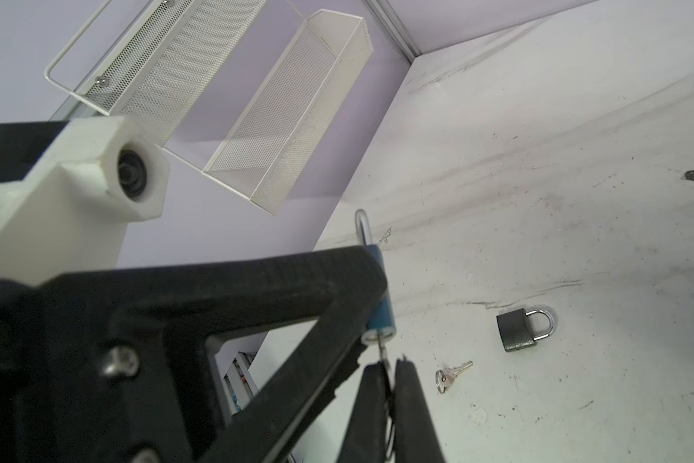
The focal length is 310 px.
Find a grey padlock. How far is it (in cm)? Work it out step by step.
Pixel: (516, 329)
Edges: (499, 334), (554, 319)
Apparent span = sqrt((554 - 499)**2 + (334 - 319)**2) = 57 px
Actual span ~ 5.1 cm
Depth = focal length * actual span / apparent span = 310 * 5.1 / 57 = 27.7 cm
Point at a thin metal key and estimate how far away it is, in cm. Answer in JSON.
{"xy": [445, 376], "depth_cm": 32.7}
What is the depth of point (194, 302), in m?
0.078
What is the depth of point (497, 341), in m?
0.312
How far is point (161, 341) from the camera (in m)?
0.079
